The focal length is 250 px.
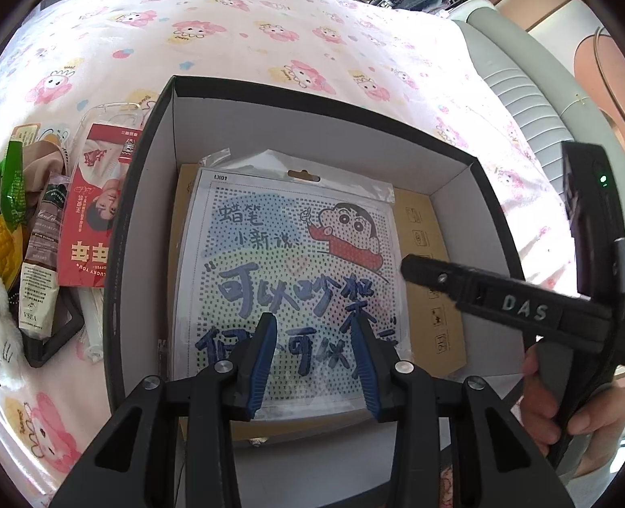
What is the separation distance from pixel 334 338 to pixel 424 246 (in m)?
0.15

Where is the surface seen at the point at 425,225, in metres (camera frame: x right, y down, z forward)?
(0.127, -0.033, 0.257)

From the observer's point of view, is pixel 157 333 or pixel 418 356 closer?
pixel 157 333

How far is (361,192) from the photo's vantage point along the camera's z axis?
0.21 meters

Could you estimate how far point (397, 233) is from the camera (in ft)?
0.75

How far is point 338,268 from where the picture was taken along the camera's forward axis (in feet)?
0.57

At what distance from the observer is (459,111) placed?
459 millimetres

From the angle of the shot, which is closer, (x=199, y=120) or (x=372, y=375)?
(x=372, y=375)

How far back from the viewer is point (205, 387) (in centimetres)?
6.3

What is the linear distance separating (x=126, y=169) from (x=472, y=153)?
0.57 m

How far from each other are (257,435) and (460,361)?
213mm

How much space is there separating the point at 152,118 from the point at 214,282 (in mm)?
102

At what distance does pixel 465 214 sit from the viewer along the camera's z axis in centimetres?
23.6

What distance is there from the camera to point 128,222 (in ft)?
0.28

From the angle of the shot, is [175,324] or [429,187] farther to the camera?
[429,187]

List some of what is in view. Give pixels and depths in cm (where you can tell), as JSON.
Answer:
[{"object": "brown sachet", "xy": [40, 256]}, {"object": "black box", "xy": [123, 236], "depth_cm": 8.0}, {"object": "brown cardboard pack", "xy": [434, 317], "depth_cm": 21.2}, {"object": "pink printed bedsheet", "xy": [272, 38]}, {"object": "red packet", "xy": [91, 212]}, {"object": "bagged cartoon bead sheet", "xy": [289, 268], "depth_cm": 15.6}]

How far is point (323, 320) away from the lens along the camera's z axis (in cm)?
15.2

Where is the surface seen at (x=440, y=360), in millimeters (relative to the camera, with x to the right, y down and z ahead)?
(125, 102, 200)
